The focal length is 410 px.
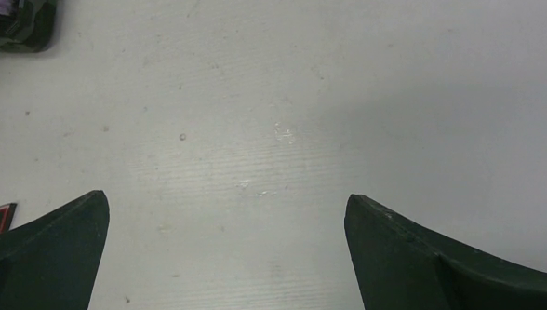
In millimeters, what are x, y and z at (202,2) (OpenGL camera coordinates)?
(-66, 142, -368)

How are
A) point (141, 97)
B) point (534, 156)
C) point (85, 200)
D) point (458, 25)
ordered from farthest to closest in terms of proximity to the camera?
1. point (141, 97)
2. point (458, 25)
3. point (534, 156)
4. point (85, 200)

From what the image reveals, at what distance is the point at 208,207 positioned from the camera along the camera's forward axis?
1.123 ft

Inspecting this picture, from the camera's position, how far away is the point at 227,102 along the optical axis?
1.154ft

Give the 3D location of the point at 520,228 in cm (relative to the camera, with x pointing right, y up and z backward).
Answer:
(17.5, -5.2, -30.5)

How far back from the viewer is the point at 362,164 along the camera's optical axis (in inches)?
12.90

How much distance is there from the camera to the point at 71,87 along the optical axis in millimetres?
379

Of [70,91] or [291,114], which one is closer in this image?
[291,114]

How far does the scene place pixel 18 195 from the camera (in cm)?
37.4

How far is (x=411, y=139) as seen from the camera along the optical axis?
1.063ft

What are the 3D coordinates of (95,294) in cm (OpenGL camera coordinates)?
(-16.0, -12.6, -34.9)

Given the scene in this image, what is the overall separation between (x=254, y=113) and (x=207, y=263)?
0.437ft

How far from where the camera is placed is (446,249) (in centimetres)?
9.6

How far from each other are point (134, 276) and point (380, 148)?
0.768 feet

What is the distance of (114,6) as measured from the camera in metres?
0.383

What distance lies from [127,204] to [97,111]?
0.096m

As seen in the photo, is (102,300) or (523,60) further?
(102,300)

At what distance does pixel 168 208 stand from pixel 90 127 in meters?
0.113

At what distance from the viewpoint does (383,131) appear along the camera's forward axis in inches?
12.91

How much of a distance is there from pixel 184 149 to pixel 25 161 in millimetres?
170

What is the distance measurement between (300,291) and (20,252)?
0.873ft

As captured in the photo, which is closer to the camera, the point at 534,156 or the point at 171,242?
the point at 534,156

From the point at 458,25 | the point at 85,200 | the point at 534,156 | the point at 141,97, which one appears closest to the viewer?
the point at 85,200
